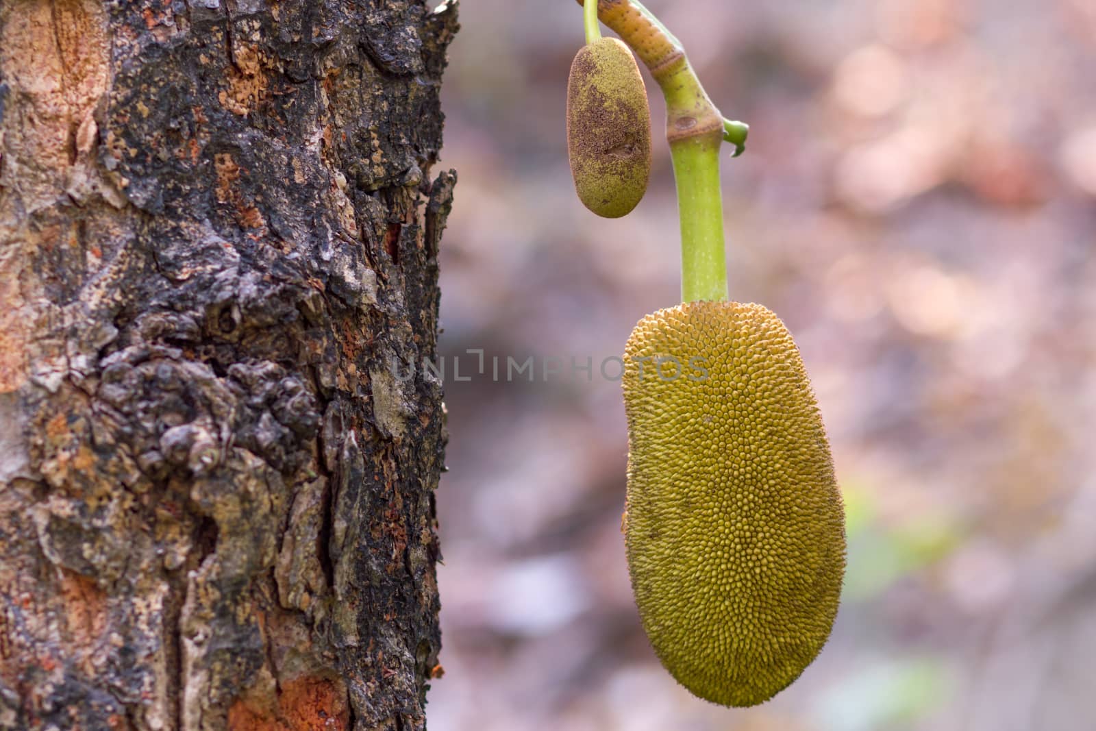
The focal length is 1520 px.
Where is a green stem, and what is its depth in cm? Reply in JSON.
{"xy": [701, 217], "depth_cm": 47.0}
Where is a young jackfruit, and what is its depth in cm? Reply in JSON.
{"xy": [729, 500], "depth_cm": 44.9}
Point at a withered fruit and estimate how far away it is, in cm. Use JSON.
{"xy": [608, 129], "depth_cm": 42.8}
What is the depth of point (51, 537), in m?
0.362
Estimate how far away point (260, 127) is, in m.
0.398
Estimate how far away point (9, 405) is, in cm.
36.5
